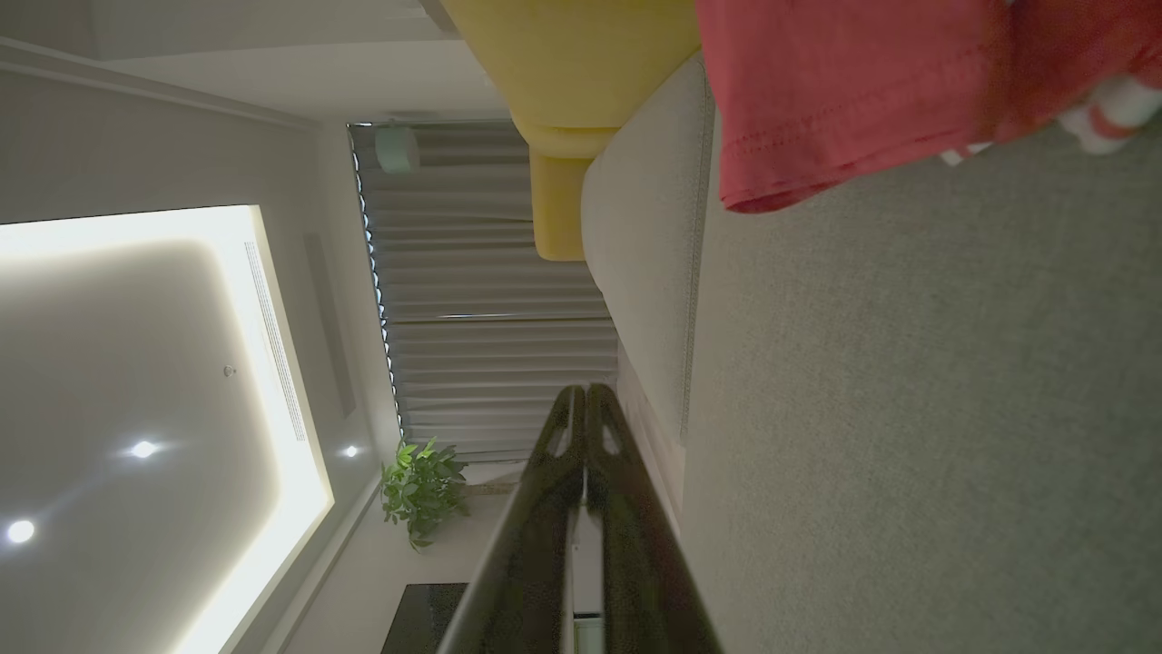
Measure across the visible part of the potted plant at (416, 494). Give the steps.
Real size: about 58.5 cm
Endpoints: (383, 498), (462, 491)
Size in the image = sqrt((462 - 383)^2 + (498 - 491)^2) = 79 px
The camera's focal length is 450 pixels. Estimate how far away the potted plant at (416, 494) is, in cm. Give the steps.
Distance from the camera = focal length * real size / size in the image = 450 * 58.5 / 79 = 333.2 cm
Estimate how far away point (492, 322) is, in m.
3.83
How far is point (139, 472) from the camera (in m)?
1.99
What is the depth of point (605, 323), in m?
3.85
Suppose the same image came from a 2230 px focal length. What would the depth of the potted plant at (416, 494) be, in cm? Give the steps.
Distance from the camera = focal length * real size / size in the image = 2230 * 58.5 / 79 = 1651.3 cm
